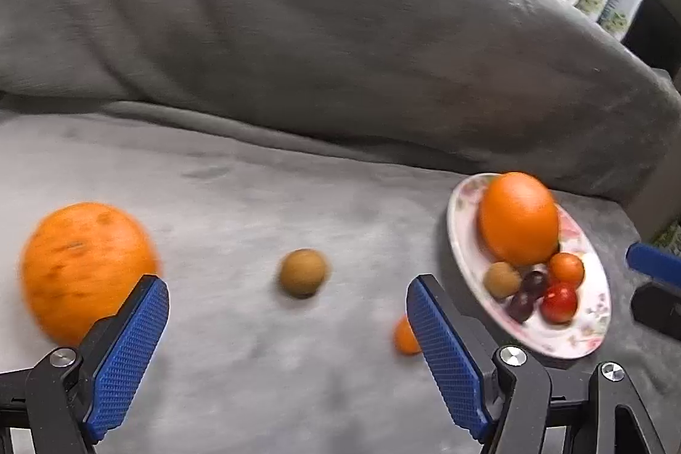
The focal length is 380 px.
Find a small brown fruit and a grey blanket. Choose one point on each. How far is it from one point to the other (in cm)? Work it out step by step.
Small brown fruit: pixel (303, 273), depth ≈ 20.6 cm
Grey blanket: pixel (234, 417), depth ≈ 15.8 cm
Difference across the image ≈ 7.3 cm
Depth difference = 20.6 − 15.8 = 4.8 cm
Distance = √(difference across the image² + depth difference²) = √(7.3² + 4.8²) = 8.7 cm
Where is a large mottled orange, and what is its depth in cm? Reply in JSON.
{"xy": [83, 269], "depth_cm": 14.3}
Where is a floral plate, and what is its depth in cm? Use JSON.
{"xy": [567, 340], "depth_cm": 20.3}
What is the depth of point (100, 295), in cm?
14.2
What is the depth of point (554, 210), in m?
0.240
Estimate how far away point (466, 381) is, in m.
0.069
